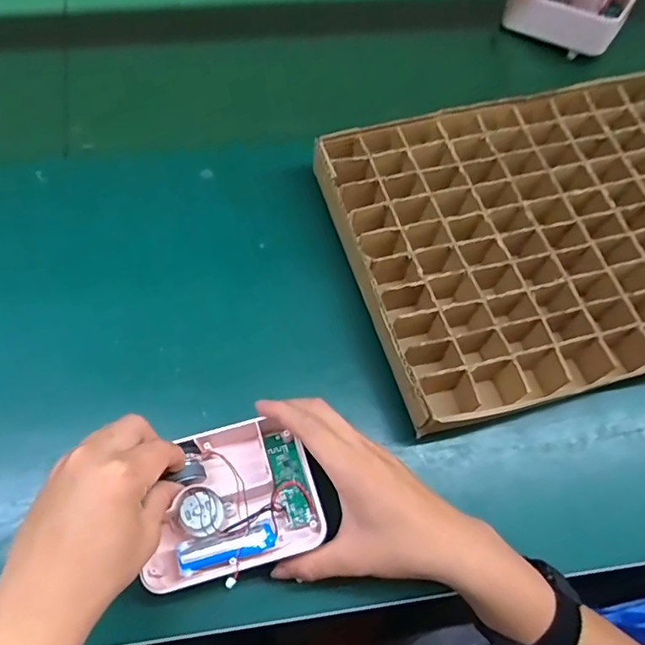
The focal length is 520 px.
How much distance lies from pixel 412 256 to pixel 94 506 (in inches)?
12.45

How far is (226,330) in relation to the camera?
1.689ft

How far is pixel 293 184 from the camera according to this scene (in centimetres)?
52.0

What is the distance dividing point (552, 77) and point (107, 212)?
580 millimetres

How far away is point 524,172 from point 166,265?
0.36 meters

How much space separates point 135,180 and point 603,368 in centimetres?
46.4

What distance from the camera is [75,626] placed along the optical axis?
0.24 meters

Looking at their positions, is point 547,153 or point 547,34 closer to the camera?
point 547,153

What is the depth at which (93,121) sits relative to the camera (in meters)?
0.57

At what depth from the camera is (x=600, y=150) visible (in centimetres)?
55.1

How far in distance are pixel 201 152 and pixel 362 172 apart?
16.4 cm

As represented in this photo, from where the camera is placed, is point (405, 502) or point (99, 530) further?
point (405, 502)

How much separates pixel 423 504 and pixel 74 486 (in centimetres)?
21.5

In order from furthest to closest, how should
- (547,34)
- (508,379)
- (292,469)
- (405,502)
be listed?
1. (547,34)
2. (508,379)
3. (292,469)
4. (405,502)

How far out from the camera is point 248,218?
0.52m

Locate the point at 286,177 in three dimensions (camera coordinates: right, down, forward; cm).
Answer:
(-3.7, -14.3, 52.3)

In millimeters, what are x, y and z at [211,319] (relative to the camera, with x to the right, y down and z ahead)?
(-113, -2, 517)

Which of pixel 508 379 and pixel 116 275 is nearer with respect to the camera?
pixel 508 379

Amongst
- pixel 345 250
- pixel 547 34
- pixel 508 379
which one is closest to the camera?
pixel 508 379

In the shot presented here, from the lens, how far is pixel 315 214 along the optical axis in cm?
51.2

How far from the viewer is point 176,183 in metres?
0.53

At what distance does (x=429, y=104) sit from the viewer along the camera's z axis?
767mm

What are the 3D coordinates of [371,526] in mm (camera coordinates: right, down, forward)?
(31, 132, 328)
